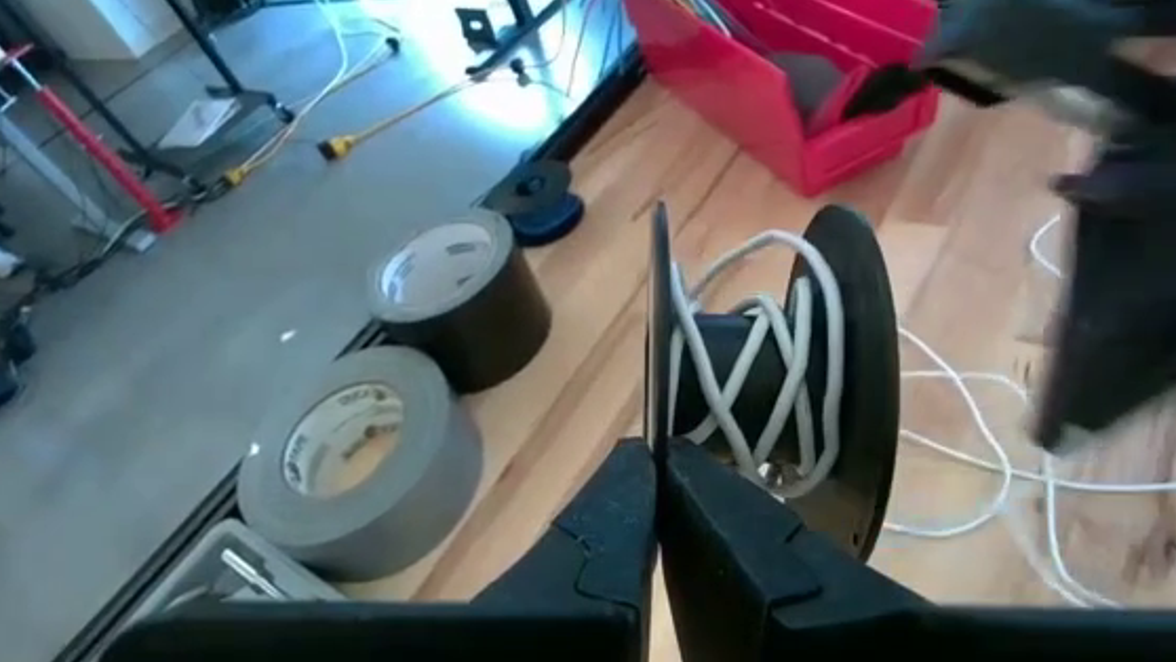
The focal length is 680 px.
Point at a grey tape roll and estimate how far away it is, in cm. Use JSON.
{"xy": [357, 532], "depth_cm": 35.4}
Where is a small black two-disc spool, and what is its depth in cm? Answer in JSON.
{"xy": [839, 509], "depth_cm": 12.2}
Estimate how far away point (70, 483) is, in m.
1.908
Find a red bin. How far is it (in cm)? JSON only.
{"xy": [850, 17], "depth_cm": 52.2}
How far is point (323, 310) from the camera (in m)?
2.086
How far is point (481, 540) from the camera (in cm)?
38.5
